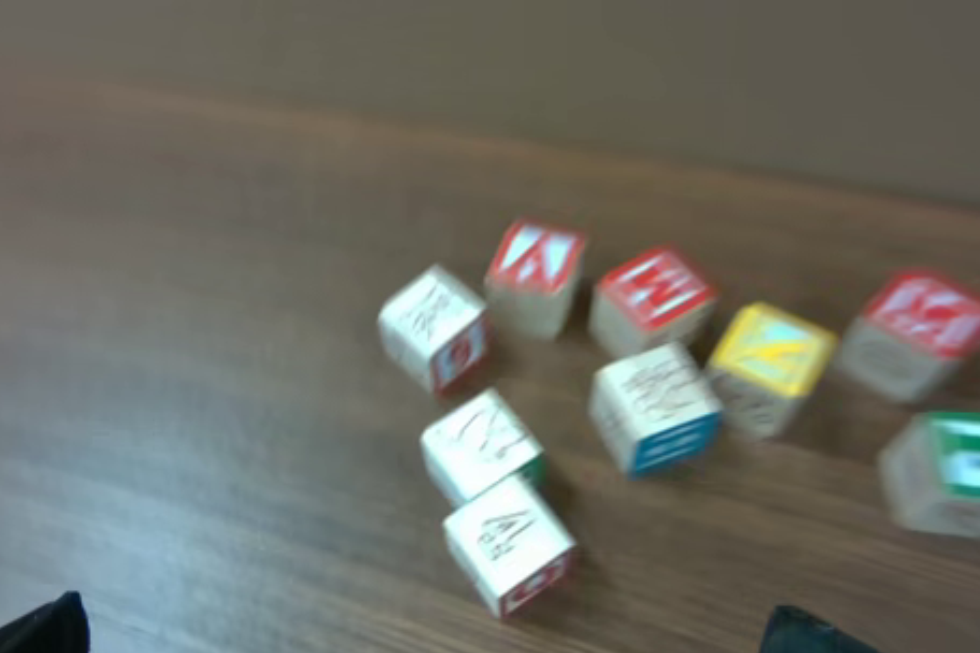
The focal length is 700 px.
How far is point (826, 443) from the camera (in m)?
0.25
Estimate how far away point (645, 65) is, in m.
0.30
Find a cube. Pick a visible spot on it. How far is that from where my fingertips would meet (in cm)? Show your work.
Where the fingertips would meet: pixel (421, 640), depth: about 9.5 cm
Cube: pixel (508, 538), depth: about 21.7 cm
Forward = object depth - fingertip depth = 21.7 - 9.5 = 12.2 cm
Right of the fingertips: about 2.7 cm
Down from the fingertips: about 1.3 cm
Total distance = sqrt(forward^2 + right^2 + down^2) = sqrt(12.2^2 + 2.7^2 + 1.3^2) = 12.6 cm
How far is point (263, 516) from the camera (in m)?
0.26
